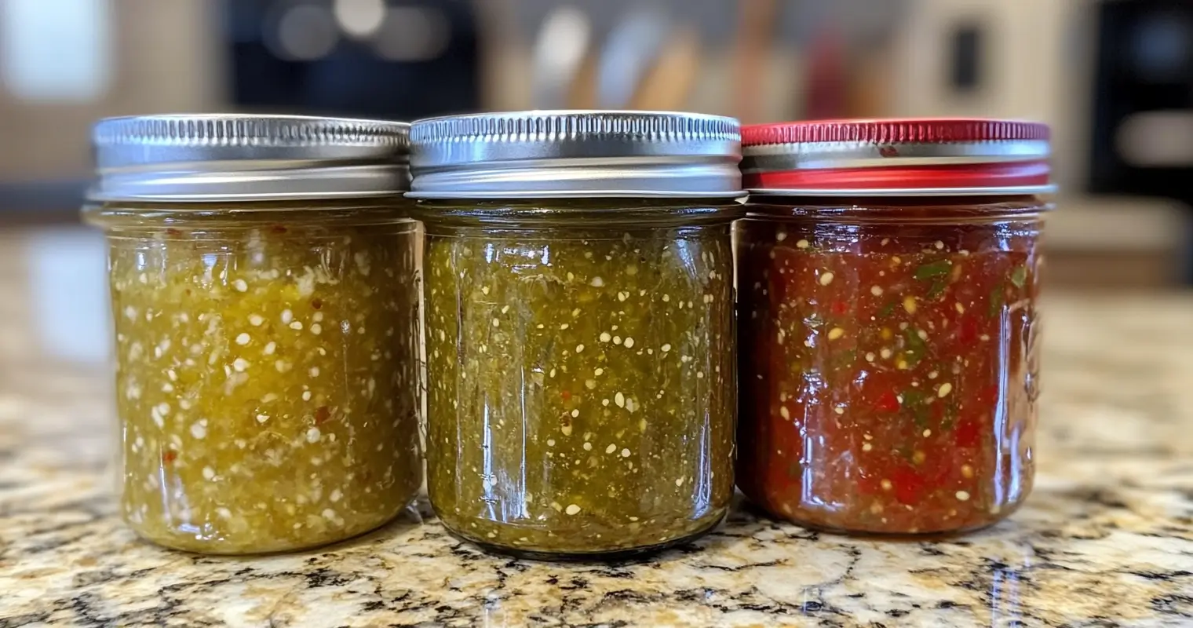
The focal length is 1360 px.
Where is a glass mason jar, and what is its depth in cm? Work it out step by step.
Pixel: (580, 327)
Opposite edges: (576, 112), (584, 556)
Span in the image = sqrt((584 - 576)^2 + (556 - 112)^2) = 444 px
Actual span: about 10.2 cm
Distance = focal length * actual span / span in the image = 1360 * 10.2 / 444 = 31.2 cm
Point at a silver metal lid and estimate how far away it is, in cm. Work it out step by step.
Pixel: (576, 154)
Opposite edges: (412, 157), (738, 154)
Span in the image = sqrt((738 - 412)^2 + (157 - 154)^2) = 326 px
Actual span: about 7.3 cm
Distance = focal length * actual span / span in the image = 1360 * 7.3 / 326 = 30.5 cm
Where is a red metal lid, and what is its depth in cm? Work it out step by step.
Pixel: (897, 157)
Opposite edges: (742, 162), (1048, 157)
Span in the image = sqrt((1048 - 742)^2 + (162 - 157)^2) = 306 px
Actual span: about 7.1 cm
Distance = focal length * actual span / span in the image = 1360 * 7.1 / 306 = 31.6 cm
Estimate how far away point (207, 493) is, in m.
0.319
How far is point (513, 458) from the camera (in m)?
0.314
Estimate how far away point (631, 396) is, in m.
0.310
